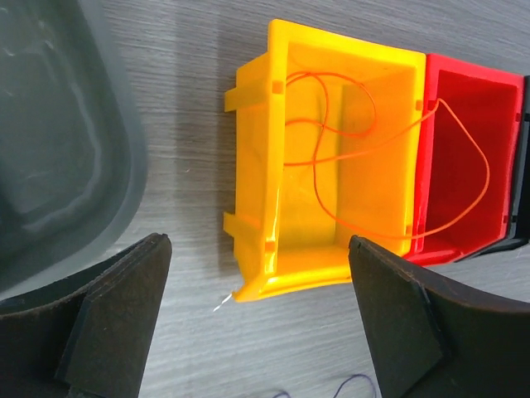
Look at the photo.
- How far does the yellow bin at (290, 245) sit from the gripper fingertips, in cm?
- ~13.9 cm
